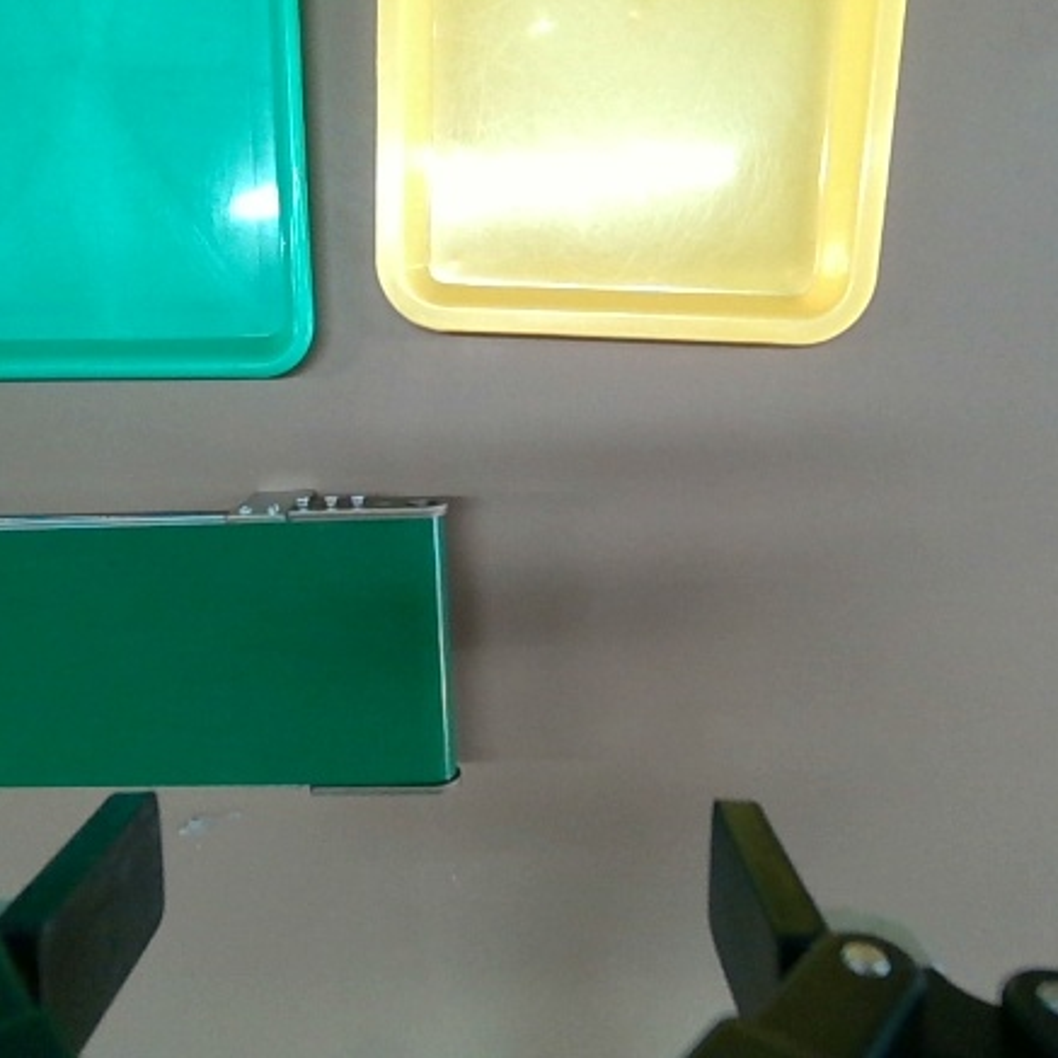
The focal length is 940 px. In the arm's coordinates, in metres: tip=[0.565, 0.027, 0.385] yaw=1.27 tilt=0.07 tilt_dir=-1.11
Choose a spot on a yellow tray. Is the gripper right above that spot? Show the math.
Yellow tray: at (637, 88)
Where the gripper would land: (515, 474)
Error right in the image ≈ 0.069 m
Error up in the image ≈ 0.211 m
Image right, in the arm's axes = (cos(yaw), sin(yaw)) = (cos(1.27), sin(1.27)) = (0.296, 0.955)
Image up, in the arm's axes = (-sin(yaw), cos(yaw)) = (-0.955, 0.296)
Move = error right × image right + error up × image up = 0.069 × (0.296, 0.955) + 0.211 × (-0.955, 0.296) = (-0.181, 0.128) m
New position = tip + move = (0.565, 0.027) + (-0.181, 0.128) = (0.384, 0.155) m
Distance to move = √((-0.181)² + 0.128²) = 0.222 m
Lined up (within 0.02 m)? 0.222 ≥ 0.02, so no
